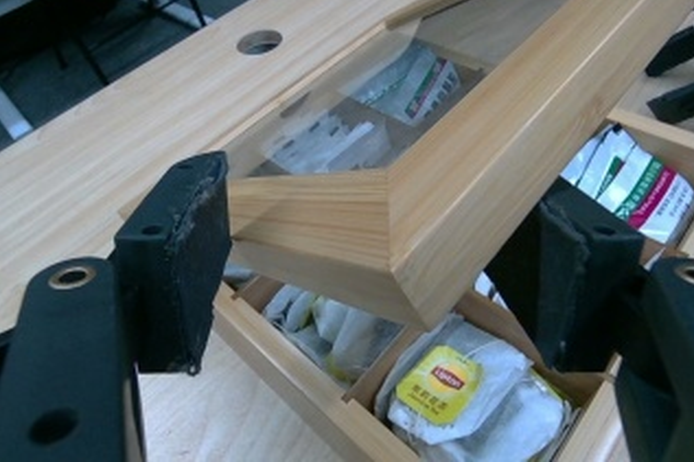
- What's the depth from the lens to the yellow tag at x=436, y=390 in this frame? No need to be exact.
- Around 19cm.
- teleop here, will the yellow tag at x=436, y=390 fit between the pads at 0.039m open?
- Yes.
